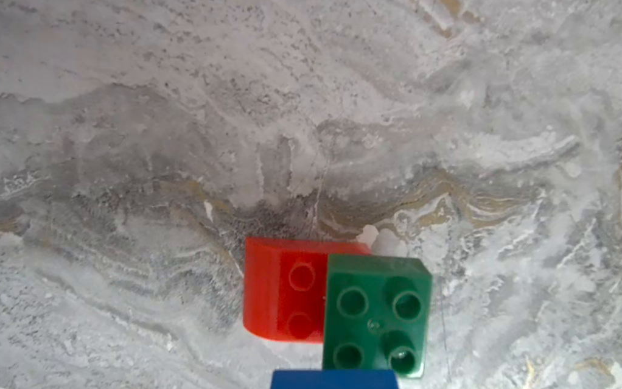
the bench seen at (76, 91) depth from viewpoint	16cm
the dark green brick seen at (377, 315) vs the spot at (448, 27) farther	the spot at (448, 27)
range to the rounded red brick seen at (282, 293)	14cm
shallower of the spot at (400, 309) and the spot at (376, 30)	the spot at (400, 309)
depth at the spot at (204, 245)	16cm
